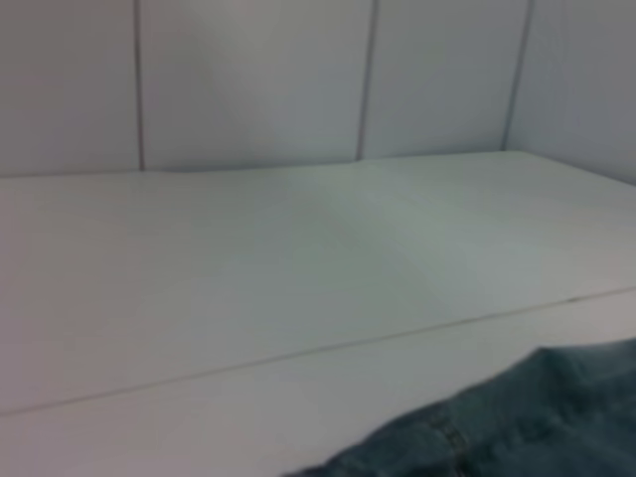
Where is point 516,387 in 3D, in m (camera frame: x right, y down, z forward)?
(0.153, 0.109, 0.456)

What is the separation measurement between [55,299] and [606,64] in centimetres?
103.0

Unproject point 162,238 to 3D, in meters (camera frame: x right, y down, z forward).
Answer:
(-0.176, -0.005, 0.717)

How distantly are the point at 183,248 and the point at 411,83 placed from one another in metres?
0.642

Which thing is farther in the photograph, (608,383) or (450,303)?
(450,303)

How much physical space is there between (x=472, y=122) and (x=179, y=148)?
2.049ft

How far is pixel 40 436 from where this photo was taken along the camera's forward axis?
1.263 ft

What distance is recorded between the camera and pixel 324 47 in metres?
1.027

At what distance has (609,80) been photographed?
3.675 feet

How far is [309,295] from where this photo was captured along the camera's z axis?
59.7 centimetres

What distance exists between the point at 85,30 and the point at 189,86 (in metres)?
0.164

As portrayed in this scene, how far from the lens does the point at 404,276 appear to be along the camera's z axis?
0.654 m

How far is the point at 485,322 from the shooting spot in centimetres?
56.8

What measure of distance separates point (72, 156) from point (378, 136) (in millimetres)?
546

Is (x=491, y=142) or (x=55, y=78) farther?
(x=491, y=142)

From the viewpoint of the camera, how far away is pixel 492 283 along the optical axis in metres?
0.651

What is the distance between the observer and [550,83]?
4.016 feet

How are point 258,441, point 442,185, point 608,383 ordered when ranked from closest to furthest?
1. point 258,441
2. point 608,383
3. point 442,185

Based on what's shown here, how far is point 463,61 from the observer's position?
3.891 ft

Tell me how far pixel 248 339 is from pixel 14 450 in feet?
0.635

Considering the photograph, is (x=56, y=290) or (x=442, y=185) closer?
(x=56, y=290)

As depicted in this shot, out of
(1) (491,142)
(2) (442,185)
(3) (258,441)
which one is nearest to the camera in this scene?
(3) (258,441)

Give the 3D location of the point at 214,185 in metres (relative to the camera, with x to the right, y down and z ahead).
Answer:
(-0.151, -0.088, 0.941)
